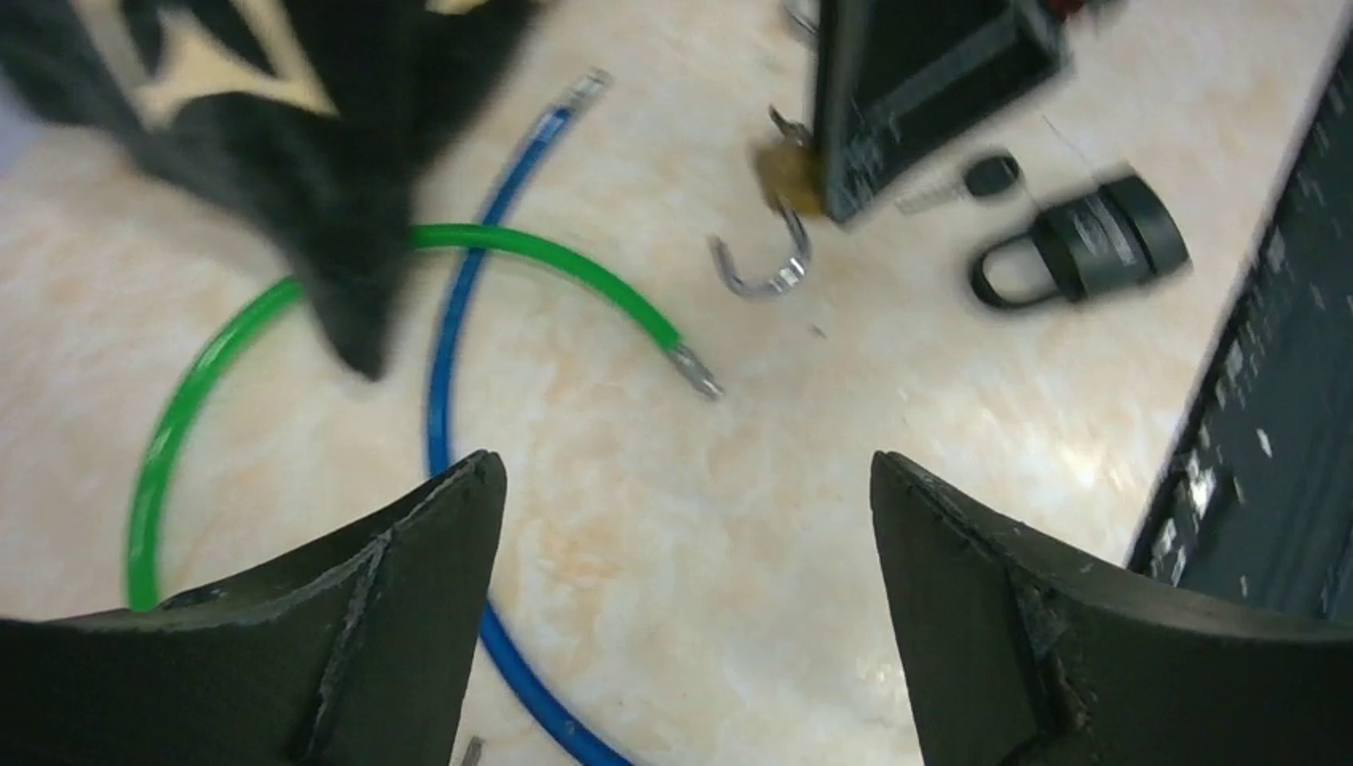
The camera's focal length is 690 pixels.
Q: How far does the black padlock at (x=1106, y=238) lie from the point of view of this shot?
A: ~12.0 in
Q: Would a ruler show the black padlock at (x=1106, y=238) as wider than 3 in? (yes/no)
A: no
